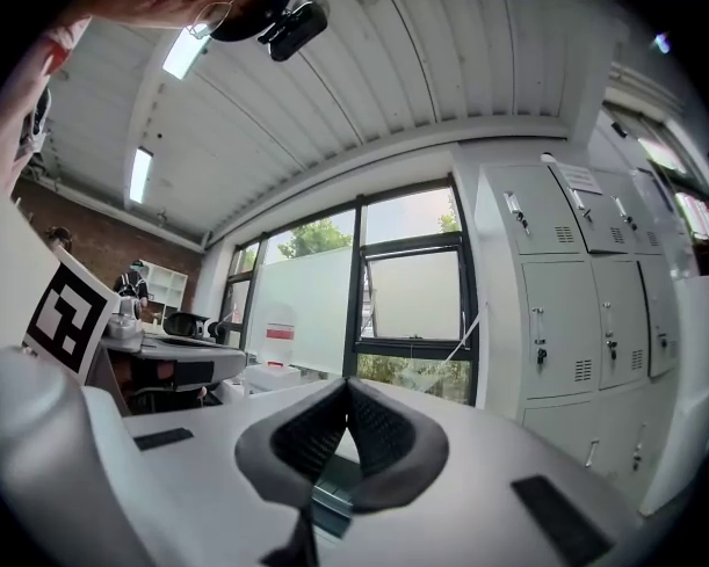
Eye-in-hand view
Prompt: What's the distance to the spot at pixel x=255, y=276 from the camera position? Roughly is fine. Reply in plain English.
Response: In this image, the depth of the spot at pixel x=255, y=276 is roughly 8 feet.

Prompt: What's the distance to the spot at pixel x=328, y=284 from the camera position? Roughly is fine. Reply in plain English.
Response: In this image, the depth of the spot at pixel x=328, y=284 is roughly 6 feet.

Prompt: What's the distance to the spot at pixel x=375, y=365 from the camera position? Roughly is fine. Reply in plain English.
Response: In this image, the depth of the spot at pixel x=375, y=365 is roughly 4 feet.

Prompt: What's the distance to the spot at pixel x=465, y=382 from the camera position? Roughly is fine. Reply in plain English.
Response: In this image, the depth of the spot at pixel x=465, y=382 is roughly 3 feet.

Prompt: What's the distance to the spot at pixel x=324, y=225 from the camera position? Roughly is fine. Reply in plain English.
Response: In this image, the depth of the spot at pixel x=324, y=225 is roughly 7 feet.

